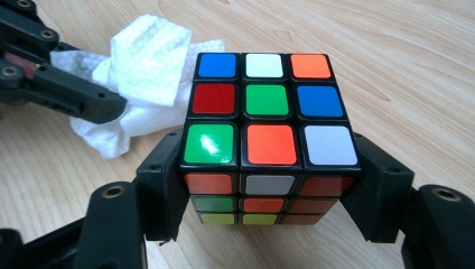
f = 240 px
Q1. Before I pick it up, is the scrambled puzzle cube seen at column 269, row 164 wider than 0.1 metres? (Y/N)
A1. N.

Q2. Give me the direct distance from the tissue seen at column 147, row 70 to the scrambled puzzle cube seen at column 269, row 164. Measure in m. Reply in plain English.
A2. approx 0.084 metres

